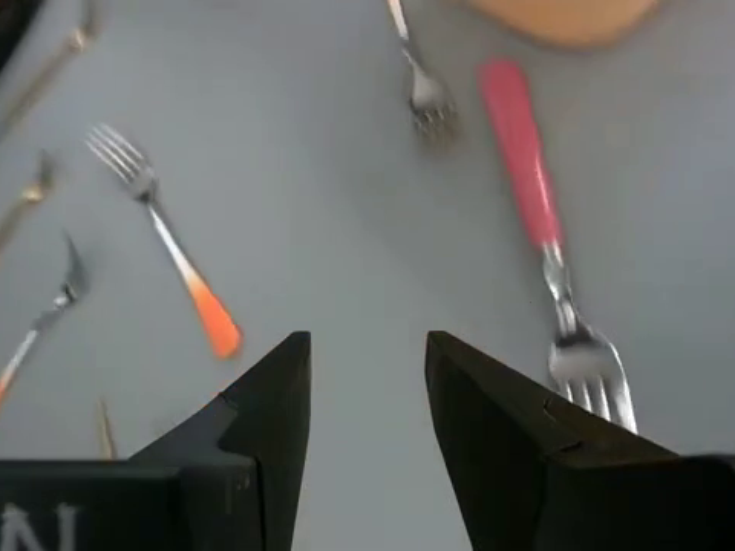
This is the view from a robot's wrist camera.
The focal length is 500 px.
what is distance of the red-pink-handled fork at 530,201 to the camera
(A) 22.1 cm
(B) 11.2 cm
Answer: A
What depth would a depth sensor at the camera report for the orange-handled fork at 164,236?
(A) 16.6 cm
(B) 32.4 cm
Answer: B
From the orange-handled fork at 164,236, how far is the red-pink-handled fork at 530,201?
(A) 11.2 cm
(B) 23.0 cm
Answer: B
